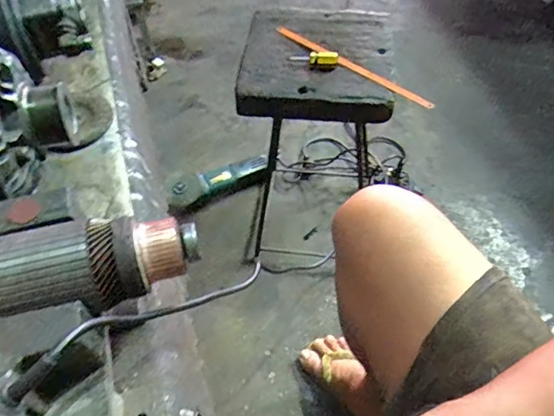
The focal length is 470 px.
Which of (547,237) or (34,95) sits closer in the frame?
(34,95)

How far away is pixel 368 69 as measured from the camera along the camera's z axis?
28.80 inches

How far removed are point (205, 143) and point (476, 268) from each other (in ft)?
3.271

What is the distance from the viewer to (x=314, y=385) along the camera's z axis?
3.062 feet

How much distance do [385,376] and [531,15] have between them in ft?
3.226

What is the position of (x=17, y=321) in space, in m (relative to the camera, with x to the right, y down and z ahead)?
(-0.178, 0.078, 0.320)

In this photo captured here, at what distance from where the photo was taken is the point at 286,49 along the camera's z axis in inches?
30.32

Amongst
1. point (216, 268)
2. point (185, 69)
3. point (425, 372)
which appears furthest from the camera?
point (185, 69)

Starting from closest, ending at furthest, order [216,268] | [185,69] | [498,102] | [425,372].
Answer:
1. [425,372]
2. [216,268]
3. [185,69]
4. [498,102]

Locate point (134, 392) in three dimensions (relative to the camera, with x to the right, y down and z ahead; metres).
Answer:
(-0.112, 0.145, 0.368)

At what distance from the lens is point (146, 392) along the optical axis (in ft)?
1.210

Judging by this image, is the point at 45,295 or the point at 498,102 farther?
the point at 498,102

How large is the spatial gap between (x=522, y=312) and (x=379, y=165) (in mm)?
753

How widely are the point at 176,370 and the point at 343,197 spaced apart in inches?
34.04

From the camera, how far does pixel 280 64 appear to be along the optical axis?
2.459ft

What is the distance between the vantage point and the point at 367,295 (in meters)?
0.533

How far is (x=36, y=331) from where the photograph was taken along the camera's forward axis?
0.315 meters

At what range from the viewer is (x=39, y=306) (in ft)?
1.071

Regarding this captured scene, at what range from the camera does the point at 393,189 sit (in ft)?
1.687

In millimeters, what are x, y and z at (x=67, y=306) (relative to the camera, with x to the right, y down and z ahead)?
(-146, 69, 327)

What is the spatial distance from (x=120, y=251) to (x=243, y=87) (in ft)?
1.441

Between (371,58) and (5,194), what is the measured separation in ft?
1.818

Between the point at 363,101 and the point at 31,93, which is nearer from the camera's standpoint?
the point at 31,93
